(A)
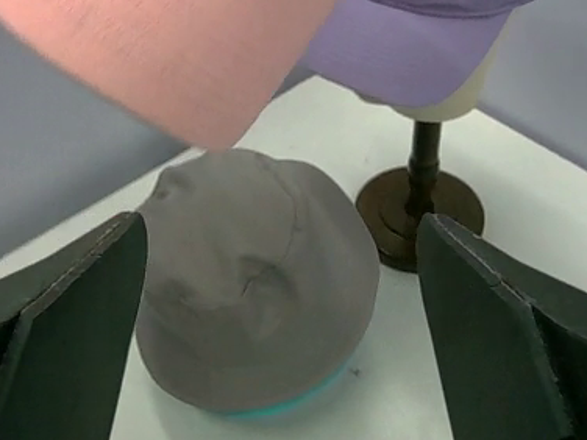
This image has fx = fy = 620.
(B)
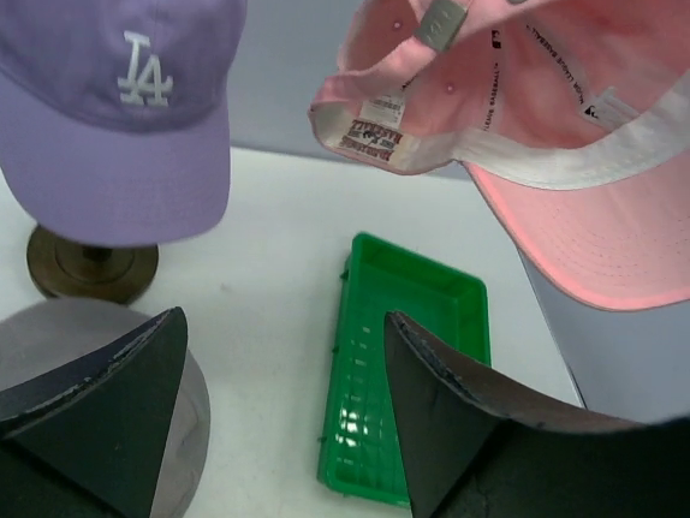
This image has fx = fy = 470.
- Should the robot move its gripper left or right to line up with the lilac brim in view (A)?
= right
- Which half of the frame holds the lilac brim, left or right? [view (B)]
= left
